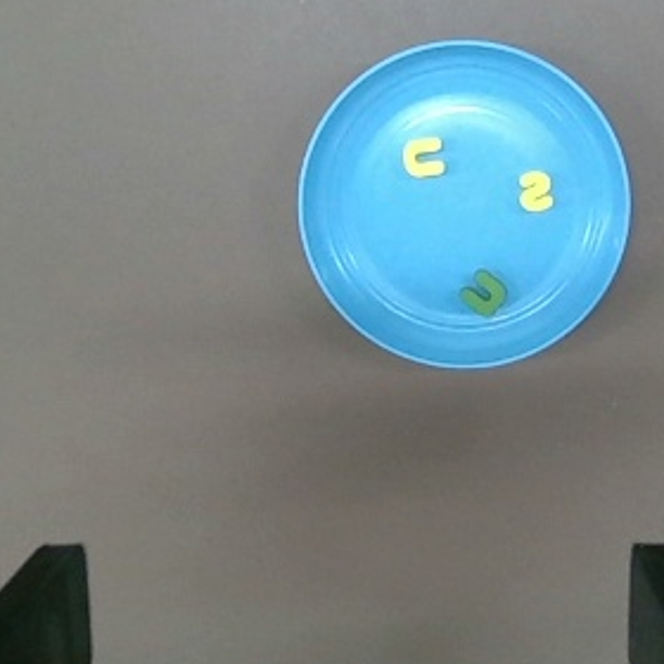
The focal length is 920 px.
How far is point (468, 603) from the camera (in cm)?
60.9
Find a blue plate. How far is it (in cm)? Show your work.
Position in the image: (463, 200)
Edges: (299, 203), (629, 203)
Apparent size = 629 - 299 = 330 px
Physical size ≈ 19.6 cm
Distance from the camera = focal length * physical size / apparent size = 920 * 19.6 / 330 = 54.6 cm
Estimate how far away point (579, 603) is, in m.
0.605
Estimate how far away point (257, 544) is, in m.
0.610
